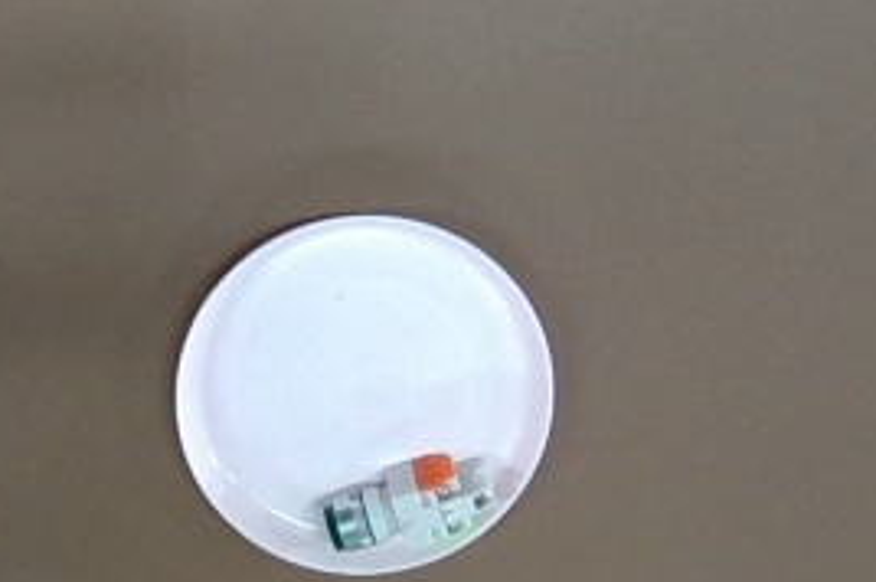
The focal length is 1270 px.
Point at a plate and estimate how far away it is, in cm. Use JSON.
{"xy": [364, 344], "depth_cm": 62.8}
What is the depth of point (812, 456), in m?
0.648
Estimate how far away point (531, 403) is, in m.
0.628
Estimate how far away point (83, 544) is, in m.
0.647
